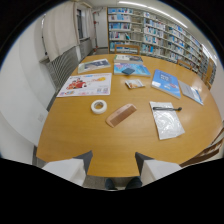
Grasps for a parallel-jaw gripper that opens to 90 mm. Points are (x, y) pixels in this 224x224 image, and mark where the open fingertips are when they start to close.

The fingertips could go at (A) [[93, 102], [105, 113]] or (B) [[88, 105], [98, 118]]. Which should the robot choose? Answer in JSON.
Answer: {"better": "A", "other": "slips"}

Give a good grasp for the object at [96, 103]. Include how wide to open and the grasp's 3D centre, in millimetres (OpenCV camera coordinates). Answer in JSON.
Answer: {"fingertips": [[89, 109], [108, 105]], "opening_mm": 86, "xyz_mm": [-56, -22, 374]}

